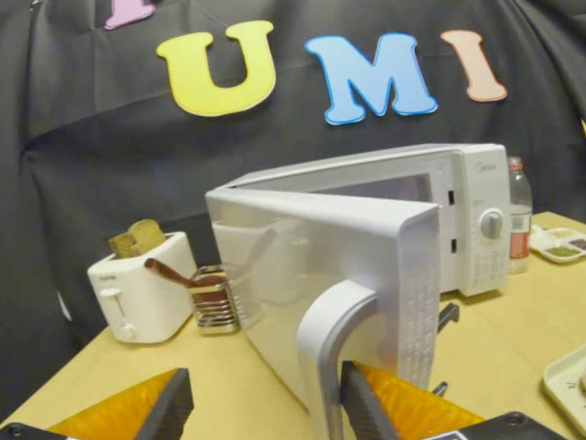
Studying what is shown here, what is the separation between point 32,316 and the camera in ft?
2.076

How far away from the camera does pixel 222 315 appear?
522 mm

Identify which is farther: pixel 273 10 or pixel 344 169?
pixel 273 10

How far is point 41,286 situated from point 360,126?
1.084m

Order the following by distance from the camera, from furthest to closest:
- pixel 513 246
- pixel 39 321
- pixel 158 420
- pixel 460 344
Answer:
pixel 39 321
pixel 513 246
pixel 460 344
pixel 158 420

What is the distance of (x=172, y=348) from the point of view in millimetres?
480

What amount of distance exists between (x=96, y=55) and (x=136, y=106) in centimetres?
30.0

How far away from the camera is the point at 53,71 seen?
2.386 ft

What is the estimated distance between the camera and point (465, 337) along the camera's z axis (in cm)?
37.8

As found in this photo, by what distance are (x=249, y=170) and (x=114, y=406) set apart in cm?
81.5

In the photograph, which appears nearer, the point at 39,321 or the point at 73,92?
the point at 39,321

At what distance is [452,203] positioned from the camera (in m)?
0.443

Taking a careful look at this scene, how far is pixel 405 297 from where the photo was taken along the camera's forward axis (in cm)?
12.3

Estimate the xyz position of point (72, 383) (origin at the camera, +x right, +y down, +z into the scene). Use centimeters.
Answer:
(-34.7, 30.2, 35.6)

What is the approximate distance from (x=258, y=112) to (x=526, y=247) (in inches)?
30.26

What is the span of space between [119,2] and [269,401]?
1.368m

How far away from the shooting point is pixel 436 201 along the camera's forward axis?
1.461ft

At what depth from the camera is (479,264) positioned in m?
0.446

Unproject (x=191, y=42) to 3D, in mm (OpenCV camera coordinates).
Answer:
(-290, -623, 800)

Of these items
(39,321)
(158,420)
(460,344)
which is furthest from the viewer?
(39,321)

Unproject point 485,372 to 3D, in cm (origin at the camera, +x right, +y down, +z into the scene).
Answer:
(24.3, 20.5, 29.5)

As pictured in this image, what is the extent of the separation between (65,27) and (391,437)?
1386mm

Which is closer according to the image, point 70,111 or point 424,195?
point 424,195
